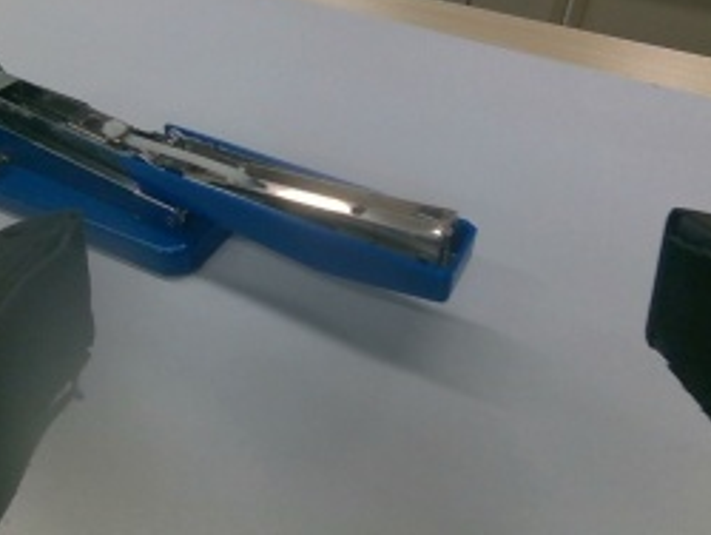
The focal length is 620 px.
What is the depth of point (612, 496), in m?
0.150
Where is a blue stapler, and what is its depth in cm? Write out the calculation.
Pixel: (172, 189)
Endpoints: (165, 275), (212, 138)
Apparent size = √((212 - 165)² + (275 - 138)²) = 145 px
Physical size ≈ 4.8 cm
Depth = focal length · physical size / apparent size = 620 · 4.8 / 145 = 20.5 cm
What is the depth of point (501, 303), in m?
0.198
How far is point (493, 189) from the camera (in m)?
0.243
